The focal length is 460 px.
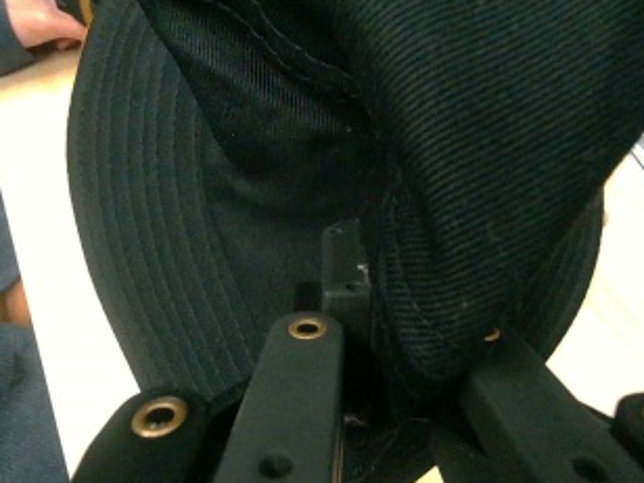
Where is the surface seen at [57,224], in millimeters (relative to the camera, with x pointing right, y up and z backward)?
(-254, 16, -434)

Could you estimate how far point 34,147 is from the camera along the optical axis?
46.5 cm

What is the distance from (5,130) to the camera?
18.54 inches

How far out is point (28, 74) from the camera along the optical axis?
49.8 centimetres

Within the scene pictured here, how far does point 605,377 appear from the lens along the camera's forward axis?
404 mm

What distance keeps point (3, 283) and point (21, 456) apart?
17.1 centimetres

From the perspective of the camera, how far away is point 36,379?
43.2cm

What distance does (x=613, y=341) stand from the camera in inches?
16.40

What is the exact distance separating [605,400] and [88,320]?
0.46 metres

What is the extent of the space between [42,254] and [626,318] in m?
0.55

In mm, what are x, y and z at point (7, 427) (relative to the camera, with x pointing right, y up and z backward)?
(-286, -169, -411)

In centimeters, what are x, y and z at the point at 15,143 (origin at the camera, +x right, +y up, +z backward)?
(-31.7, 10.2, -46.5)

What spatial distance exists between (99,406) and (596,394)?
16.83 inches

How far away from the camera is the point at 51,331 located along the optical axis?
1.297ft

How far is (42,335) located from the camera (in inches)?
15.49

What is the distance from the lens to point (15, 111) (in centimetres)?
48.0
